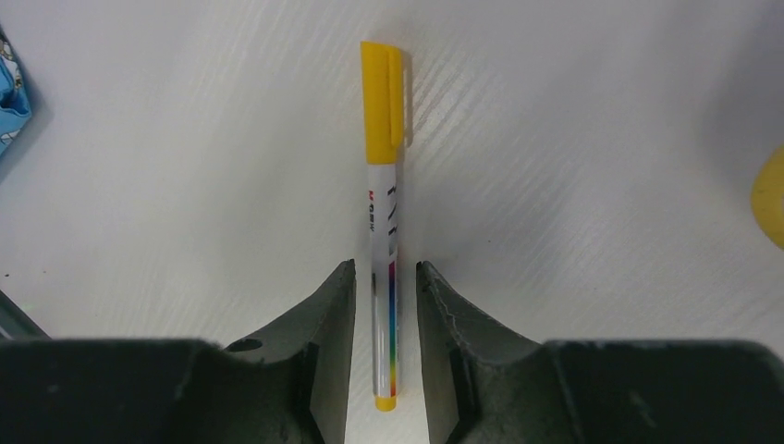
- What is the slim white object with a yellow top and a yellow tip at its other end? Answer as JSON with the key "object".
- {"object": "marker pen"}
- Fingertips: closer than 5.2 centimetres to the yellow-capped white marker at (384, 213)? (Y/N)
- Y.
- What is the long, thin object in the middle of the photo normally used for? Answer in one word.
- Writing
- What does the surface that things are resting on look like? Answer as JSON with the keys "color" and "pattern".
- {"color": "light grey", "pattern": "plain"}
